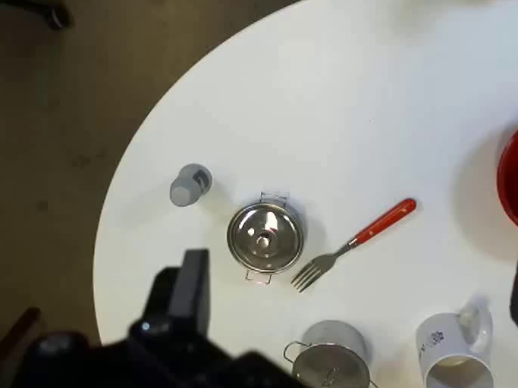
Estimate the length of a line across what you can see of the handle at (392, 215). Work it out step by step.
True span ≈ 9.8 cm
Opposite edges: (352, 243), (415, 200)
Apparent span = √((415 - 352)² + (243 - 200)²) = 76 px
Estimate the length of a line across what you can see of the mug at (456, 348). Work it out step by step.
True span ≈ 9.1 cm
Opposite edges: (418, 355), (491, 343)
Apparent span = √((491 - 418)² + (355 - 343)²) = 74 px
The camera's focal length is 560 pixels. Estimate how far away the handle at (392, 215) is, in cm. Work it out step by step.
Distance from the camera = focal length × true span / apparent span = 560 × 9.8 / 76 = 72.2 cm
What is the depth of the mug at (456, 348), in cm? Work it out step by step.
Distance from the camera = focal length × true span / apparent span = 560 × 9.1 / 74 = 68.9 cm
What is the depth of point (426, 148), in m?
0.679
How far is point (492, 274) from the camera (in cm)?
71.0
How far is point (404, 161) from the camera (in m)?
0.689
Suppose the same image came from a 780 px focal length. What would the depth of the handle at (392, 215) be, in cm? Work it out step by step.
Distance from the camera = focal length × true span / apparent span = 780 × 9.8 / 76 = 100.6 cm
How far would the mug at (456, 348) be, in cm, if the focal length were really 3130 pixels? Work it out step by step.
Distance from the camera = focal length × true span / apparent span = 3130 × 9.1 / 74 = 384.9 cm
